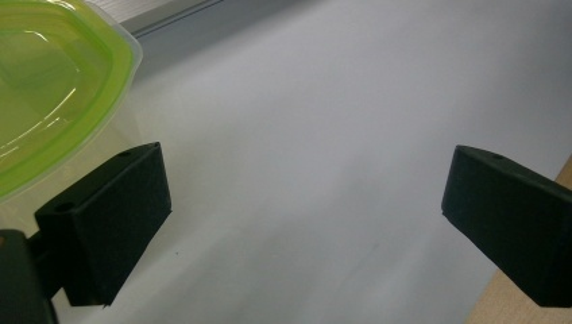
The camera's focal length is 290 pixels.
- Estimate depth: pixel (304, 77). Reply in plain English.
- The depth is 19.2cm.
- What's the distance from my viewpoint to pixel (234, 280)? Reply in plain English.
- 12.4cm from the camera.
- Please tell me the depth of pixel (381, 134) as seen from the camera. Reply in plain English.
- Maybe 17.1cm.
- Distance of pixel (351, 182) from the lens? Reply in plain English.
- Approximately 15.3cm.
